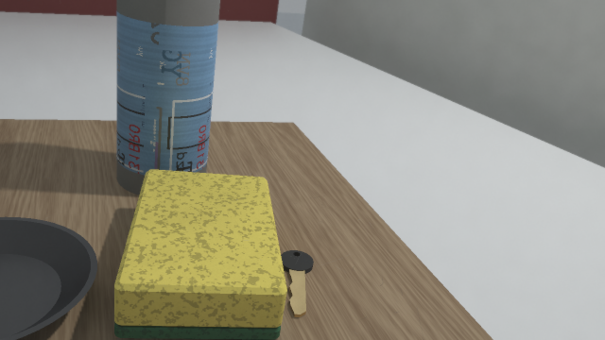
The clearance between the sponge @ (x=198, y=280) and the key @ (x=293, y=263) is 0.6 centimeters.
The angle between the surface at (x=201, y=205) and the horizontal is 0°.
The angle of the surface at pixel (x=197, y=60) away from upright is 0°.
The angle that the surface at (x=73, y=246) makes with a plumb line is 48°.
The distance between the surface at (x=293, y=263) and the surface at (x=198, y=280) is 7.4 centimeters.
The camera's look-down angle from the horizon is 25°.
